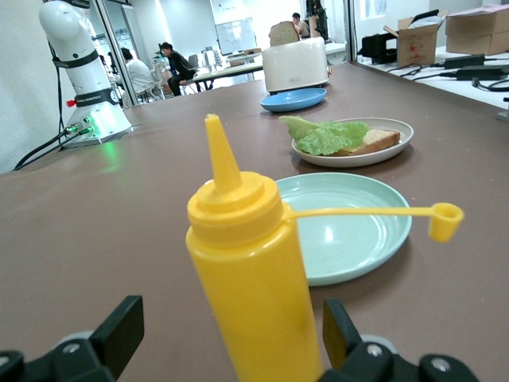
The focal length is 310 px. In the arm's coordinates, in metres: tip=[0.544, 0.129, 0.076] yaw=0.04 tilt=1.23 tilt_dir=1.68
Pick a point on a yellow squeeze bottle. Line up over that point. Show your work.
Yellow squeeze bottle: at (242, 246)
Spot straight below the gripper: below the picture
Error right in the picture: about 0.018 m
Error up in the picture: about -0.031 m, ignoring height (the point only appears above the landing spot because of the viewpoint)
Picture right, in the arm's axes = (cos(yaw), sin(yaw)) = (cos(0.04), sin(0.04)) = (0.999, 0.040)
Picture up, in the arm's axes = (-sin(yaw), cos(yaw)) = (-0.040, 0.999)
Move = error right * picture right + error up * picture up = 0.018 * (0.999, 0.040) + (-0.031) * (-0.040, 0.999) = (0.019, -0.030) m
Goal = tip + move = (0.544, 0.129) + (0.019, -0.030) = (0.563, 0.099) m
Length of the move = sqrt(0.019^2 + (-0.030)^2) = 0.036 m
Lined up already (within 0.02 m)? 0.036 >= 0.02, so no
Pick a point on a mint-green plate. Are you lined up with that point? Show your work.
Mint-green plate: at (343, 247)
Spot straight below the gripper: below the picture
Error right in the picture: about 0.085 m
Error up in the picture: about 0.123 m
Picture right, in the arm's axes = (cos(yaw), sin(yaw)) = (cos(0.04), sin(0.04)) = (0.999, 0.040)
Picture up, in the arm's axes = (-sin(yaw), cos(yaw)) = (-0.040, 0.999)
Move = error right * picture right + error up * picture up = 0.085 * (0.999, 0.040) + 0.123 * (-0.040, 0.999) = (0.080, 0.126) m
Goal = tip + move = (0.544, 0.129) + (0.080, 0.126) = (0.624, 0.255) m
Length of the move = sqrt(0.080^2 + 0.126^2) = 0.149 m
Lined up (within 0.02 m)? 0.149 >= 0.02, so no
